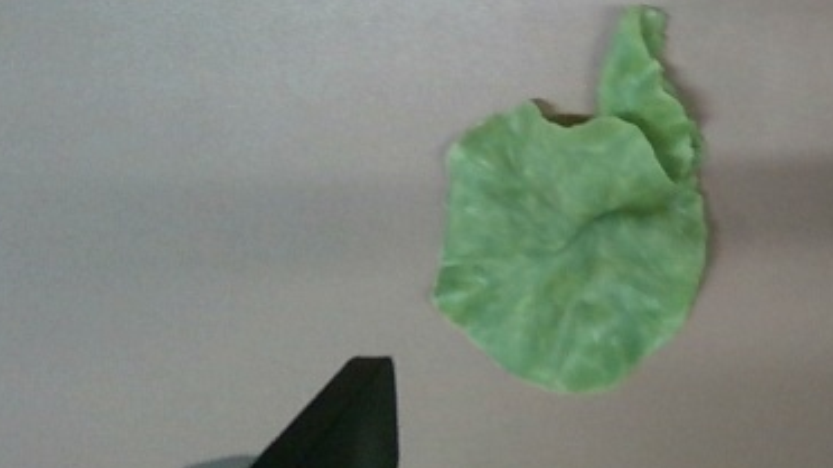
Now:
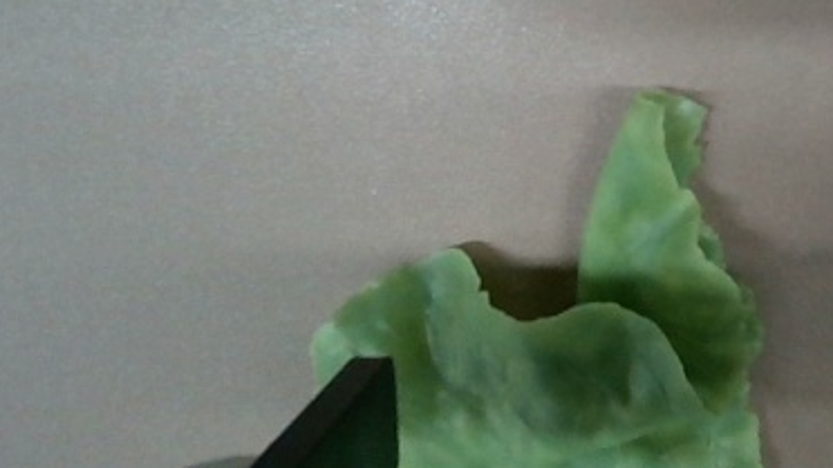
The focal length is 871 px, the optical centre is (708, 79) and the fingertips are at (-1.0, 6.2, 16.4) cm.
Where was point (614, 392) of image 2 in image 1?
[617, 171]
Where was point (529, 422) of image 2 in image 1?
[571, 192]
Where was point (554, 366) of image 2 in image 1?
[584, 158]
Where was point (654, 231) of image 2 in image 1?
[637, 83]
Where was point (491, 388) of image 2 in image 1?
[548, 177]
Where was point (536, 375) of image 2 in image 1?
[574, 164]
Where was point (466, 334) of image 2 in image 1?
[533, 147]
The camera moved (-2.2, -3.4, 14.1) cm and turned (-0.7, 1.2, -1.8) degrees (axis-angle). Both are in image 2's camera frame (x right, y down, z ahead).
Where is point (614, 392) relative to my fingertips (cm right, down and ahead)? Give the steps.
In image 1: (617, 171)
Lens distortion: small
Corrected for the turn = (617, 171) rotated by (0.7, -1.2, 1.8) degrees = (596, 157)
Disparity in y = 157 - 392 = -235 px
Pixels from centre = 157 - 79 = 78 px
Depth = (focal length * move down - pixels from centre * move ahead) / disparity = (871 * (-3.4) - 78 * 14.1) / (-235) = (-2961.4 - 1099.8) / (-235) = -4061.2 / (-235) = 17.3 cm
Right of the camera = (x - centre x) * depth / focal length = (614 - 708) * 17.3 / 871 = -1.9 cm
Down from the camera = (y - centre y) * depth / focal length = (392 - 79) * 17.3 / 871 = 6.2 cm
Offset = (right, down, depth) - fingertips = (-1.9, 6.2, 17.3) - (-1.0, 6.2, 16.4) = (-0.9, 0.0, 0.9) cm
Would the fingertips close on that exact spot? maybe
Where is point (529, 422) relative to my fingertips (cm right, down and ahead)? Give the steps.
In image 1: (571, 192)
Lens distortion: small
Corrected for the turn = (571, 192) rotated by (0.7, -1.2, 1.8) degrees = (549, 177)
Disparity in y = 177 - 422 = -245 px
Pixels from centre = 177 - 79 = 98 px
Depth = (focal length * move down - pixels from centre * move ahead) / disparity = (871 * (-3.4) - 98 * 14.1) / (-245) = (-2961.4 - 1381.8) / (-245) = -4343.2 / (-245) = 17.7 cm
Right of the camera = (x - centre x) * depth / focal length = (529 - 708) * 17.7 / 871 = -3.6 cm
Down from the camera = (y - centre y) * depth / focal length = (422 - 79) * 17.7 / 871 = 7.0 cm
Offset = (right, down, depth) - fingertips = (-3.6, 7.0, 17.7) - (-1.0, 6.2, 16.4) = (-2.6, 0.8, 1.3) cm
Would the fingertips close on that exact spot? maybe
